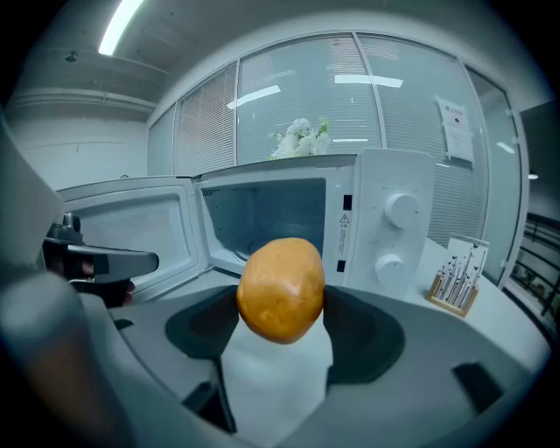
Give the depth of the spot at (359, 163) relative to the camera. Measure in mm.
About 144 mm
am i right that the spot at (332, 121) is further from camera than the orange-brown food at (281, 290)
Yes
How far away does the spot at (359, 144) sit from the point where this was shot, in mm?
About 679 mm
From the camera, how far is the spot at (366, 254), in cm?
About 15 cm
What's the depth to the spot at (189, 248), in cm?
About 27 cm
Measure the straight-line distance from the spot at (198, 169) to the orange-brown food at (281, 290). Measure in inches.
About 59 in
